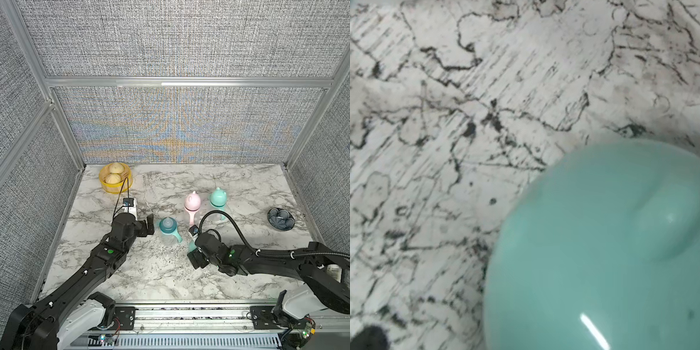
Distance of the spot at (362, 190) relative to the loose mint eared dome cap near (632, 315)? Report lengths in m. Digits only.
0.086
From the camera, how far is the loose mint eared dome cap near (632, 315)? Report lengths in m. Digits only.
0.085
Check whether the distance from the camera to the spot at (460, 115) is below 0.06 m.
nope
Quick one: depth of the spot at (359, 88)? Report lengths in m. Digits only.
0.143
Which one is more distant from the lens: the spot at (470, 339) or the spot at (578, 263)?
spot at (470, 339)
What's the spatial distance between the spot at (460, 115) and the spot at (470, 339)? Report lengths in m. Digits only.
0.055
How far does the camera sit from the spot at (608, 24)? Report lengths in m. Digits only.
0.136
